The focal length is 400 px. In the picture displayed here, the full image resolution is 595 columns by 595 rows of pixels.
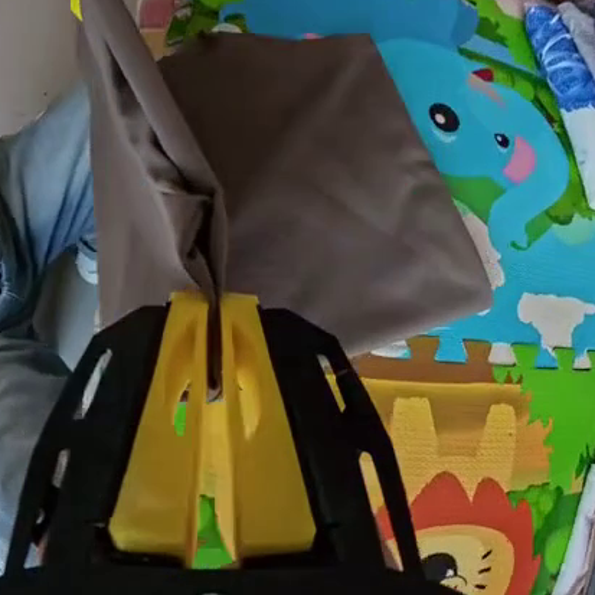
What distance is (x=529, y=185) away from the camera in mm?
520

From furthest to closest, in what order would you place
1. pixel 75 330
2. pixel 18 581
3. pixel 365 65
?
1. pixel 75 330
2. pixel 365 65
3. pixel 18 581

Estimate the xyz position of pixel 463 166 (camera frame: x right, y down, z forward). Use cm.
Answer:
(21.9, -16.6, 49.8)

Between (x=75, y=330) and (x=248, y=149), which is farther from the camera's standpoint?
(x=75, y=330)

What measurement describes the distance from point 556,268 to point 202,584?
594 mm

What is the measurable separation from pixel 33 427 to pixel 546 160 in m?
0.825

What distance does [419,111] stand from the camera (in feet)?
1.635

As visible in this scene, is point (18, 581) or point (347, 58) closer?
point (18, 581)

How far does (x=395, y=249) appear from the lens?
1.444 ft

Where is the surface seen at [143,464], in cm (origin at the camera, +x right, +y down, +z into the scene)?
(-2.7, 3.0, 6.6)

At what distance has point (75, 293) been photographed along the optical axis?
888 mm

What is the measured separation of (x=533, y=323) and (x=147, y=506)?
1.750 ft

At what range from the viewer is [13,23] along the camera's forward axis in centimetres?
98.5

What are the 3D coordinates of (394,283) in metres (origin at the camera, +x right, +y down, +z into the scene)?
(0.104, -0.016, 0.433)

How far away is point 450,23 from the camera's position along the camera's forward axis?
0.548 metres

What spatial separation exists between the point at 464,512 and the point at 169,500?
1.527 feet

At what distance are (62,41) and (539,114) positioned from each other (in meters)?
1.346

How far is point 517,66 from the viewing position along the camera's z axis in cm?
56.6

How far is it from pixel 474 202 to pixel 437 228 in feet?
0.278

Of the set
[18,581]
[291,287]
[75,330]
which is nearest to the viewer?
[18,581]

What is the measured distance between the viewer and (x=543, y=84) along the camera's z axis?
0.573 m

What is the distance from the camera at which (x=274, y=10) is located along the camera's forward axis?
483 millimetres
